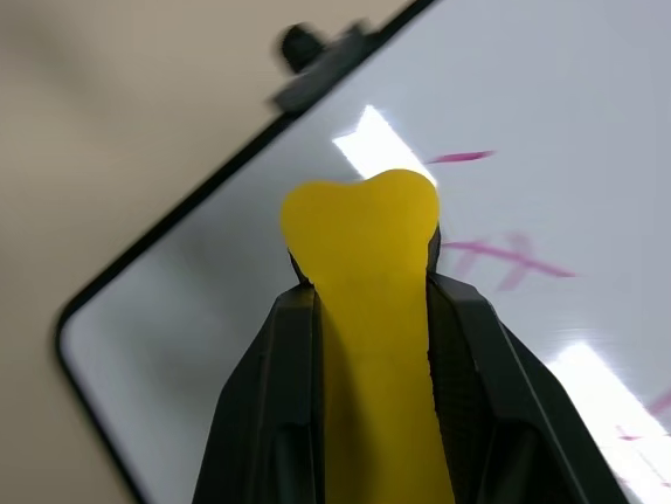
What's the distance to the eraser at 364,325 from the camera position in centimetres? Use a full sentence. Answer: In camera coordinates, the eraser at 364,325 has a depth of 9.1 centimeters.
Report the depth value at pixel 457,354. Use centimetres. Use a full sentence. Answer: The distance between the lens and pixel 457,354 is 7.4 centimeters.
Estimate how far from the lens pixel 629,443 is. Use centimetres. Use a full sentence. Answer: The camera is separated from pixel 629,443 by 9.9 centimeters.
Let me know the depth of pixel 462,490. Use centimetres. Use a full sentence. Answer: The camera is separated from pixel 462,490 by 7.3 centimeters.
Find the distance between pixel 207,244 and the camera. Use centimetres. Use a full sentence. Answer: Measured from the camera, pixel 207,244 is 12.5 centimeters away.
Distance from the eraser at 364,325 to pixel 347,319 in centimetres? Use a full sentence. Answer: The eraser at 364,325 lies at a distance from pixel 347,319 of about 0.3 centimeters.
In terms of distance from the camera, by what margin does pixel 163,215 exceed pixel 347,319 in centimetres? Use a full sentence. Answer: Relative to the camera, pixel 163,215 is deeper than pixel 347,319 by 3.8 centimeters.
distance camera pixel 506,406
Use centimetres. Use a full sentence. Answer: The range from the camera to pixel 506,406 is 6.2 centimeters.
